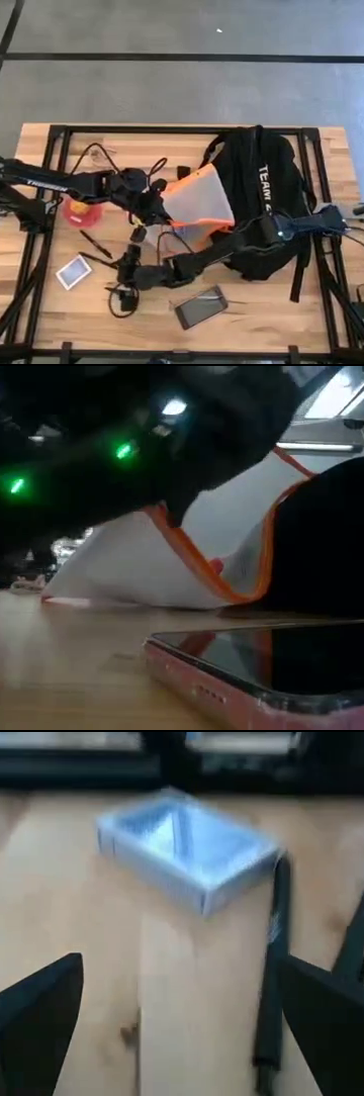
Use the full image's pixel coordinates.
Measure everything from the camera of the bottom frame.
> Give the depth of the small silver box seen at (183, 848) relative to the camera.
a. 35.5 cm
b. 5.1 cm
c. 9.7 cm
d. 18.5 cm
d
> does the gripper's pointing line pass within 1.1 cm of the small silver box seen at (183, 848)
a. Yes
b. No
b
